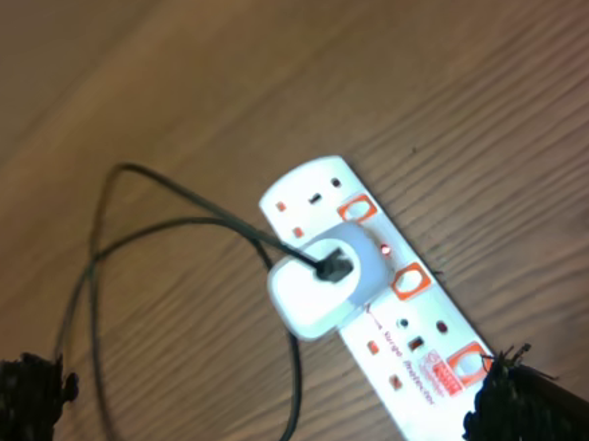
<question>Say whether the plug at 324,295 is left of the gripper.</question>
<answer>No.</answer>
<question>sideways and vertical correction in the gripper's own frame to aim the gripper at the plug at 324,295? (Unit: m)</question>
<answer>Right by 0.027 m and down by 0.065 m.</answer>
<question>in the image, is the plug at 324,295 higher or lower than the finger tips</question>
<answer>Higher.</answer>
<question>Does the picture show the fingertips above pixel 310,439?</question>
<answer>Yes.</answer>
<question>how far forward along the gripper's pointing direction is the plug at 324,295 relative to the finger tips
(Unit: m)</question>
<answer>0.129 m.</answer>
